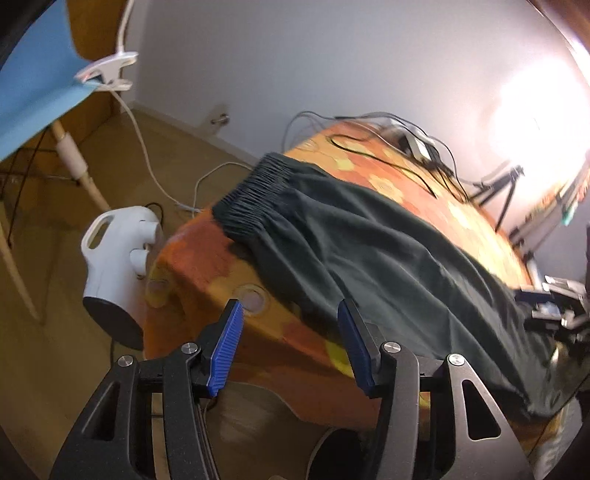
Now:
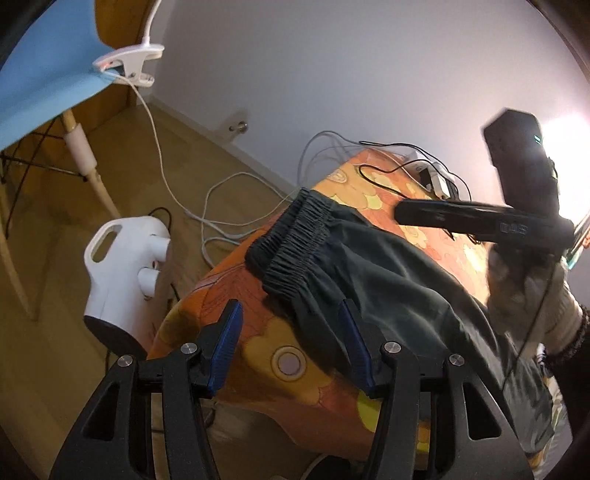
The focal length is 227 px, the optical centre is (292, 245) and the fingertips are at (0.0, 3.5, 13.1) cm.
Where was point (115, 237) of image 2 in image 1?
[108, 226]
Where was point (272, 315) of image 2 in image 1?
[236, 258]
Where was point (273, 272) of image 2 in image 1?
[231, 217]
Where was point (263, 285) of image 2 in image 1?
[225, 231]
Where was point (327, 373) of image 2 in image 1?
[288, 309]
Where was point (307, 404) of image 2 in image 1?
[272, 342]
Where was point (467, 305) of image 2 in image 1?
[450, 253]
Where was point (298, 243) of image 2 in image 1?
[255, 193]
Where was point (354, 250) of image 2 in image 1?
[313, 197]
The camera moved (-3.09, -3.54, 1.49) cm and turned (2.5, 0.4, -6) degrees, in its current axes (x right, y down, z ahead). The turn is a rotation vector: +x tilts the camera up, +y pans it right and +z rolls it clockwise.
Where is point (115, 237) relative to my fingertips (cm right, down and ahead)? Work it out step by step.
In image 1: (108, 226)
Lens distortion: too large to triangulate
Depth by eye ≈ 23.5 cm
Right of the camera ≈ -23.5 cm
Down from the camera ≈ -1.0 cm
From the fingertips = (right, down, depth) - fingertips = (-23.5, -1.0, 23.5) - (0.0, 3.5, 13.1) = (-23.5, -4.5, 10.4) cm
Would closing now pinch that exact spot? no
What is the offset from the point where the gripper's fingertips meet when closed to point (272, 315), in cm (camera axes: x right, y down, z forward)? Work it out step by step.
In image 1: (236, 258)
Lens distortion: small
Corrected for the turn = (236, 258) rotated by (-2.5, -0.4, 6) degrees = (233, 262)
Shift in y = 262 - 315 = -53 px
Pixels from centre = 262 - 245 = 17 px
Depth = (focal length × move down - pixels from centre × move ahead) / shift = (227 × (-3.54) - 17 × 1.49) / (-53) = (-803.58 - 25.33) / (-53) = -828.91 / (-53) = 15.6 cm
Right of the camera ≈ -1.4 cm
Down from the camera ≈ 5.0 cm
From the fingertips = (right, down, depth) - fingertips = (-1.4, 5.0, 15.6) - (0.0, 3.5, 13.1) = (-1.4, 1.5, 2.5) cm
Would closing now pinch that exact spot? no
